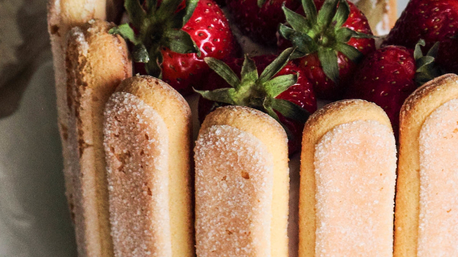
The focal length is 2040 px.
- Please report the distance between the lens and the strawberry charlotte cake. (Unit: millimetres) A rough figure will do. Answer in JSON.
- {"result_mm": 650}
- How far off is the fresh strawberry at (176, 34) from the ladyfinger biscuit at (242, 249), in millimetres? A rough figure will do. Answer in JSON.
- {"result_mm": 72}
